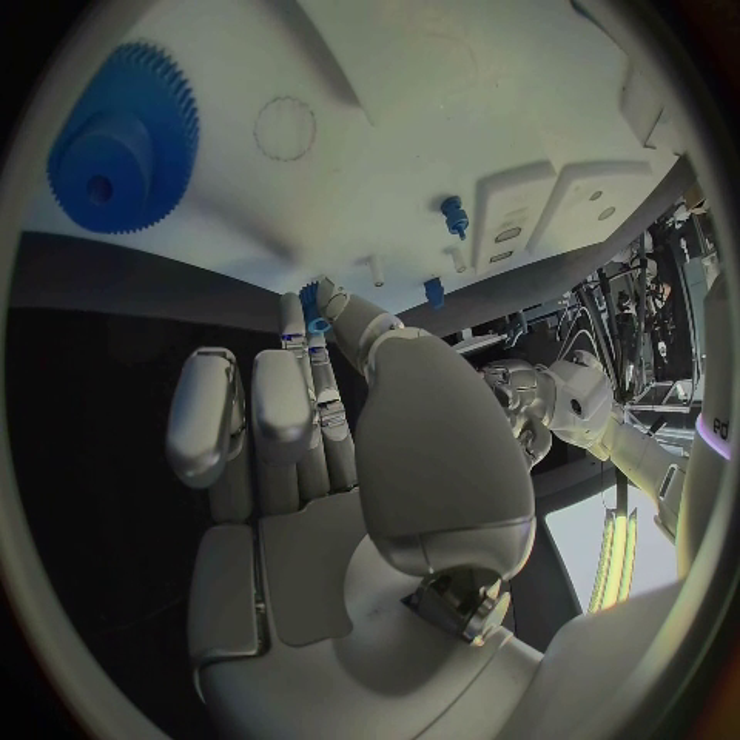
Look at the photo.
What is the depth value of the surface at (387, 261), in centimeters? Maybe 16.4 centimeters.
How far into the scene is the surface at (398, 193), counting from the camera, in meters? Depth: 0.099 meters.
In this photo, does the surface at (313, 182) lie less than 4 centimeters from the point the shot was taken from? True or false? false
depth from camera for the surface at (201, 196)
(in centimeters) Maybe 6.2 centimeters.
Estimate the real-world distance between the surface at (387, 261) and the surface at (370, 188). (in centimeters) roughly 7.3 centimeters
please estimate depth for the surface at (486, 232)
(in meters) Close to 0.132 meters.
